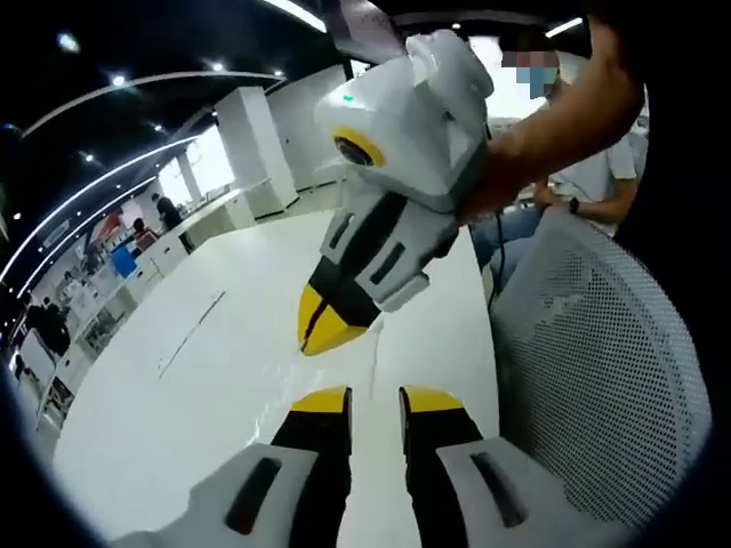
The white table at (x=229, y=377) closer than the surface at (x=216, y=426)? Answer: No
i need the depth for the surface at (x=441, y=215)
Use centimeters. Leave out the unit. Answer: 13
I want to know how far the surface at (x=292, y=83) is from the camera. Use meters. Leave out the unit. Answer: 3.50
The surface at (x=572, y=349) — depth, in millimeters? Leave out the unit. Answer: 147
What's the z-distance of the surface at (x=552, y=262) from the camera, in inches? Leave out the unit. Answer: 8
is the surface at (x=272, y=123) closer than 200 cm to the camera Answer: No
